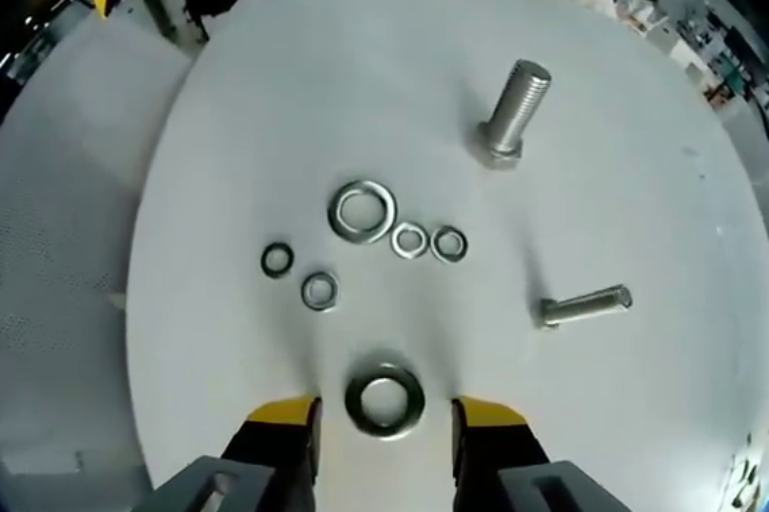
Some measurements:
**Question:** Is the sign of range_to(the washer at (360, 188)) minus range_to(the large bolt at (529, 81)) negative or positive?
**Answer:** positive

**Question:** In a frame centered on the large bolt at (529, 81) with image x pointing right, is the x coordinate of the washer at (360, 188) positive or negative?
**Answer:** negative

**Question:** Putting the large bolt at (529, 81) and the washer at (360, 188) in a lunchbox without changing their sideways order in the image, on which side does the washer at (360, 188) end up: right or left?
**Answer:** left

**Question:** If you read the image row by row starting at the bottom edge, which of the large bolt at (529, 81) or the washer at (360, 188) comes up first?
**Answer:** the washer

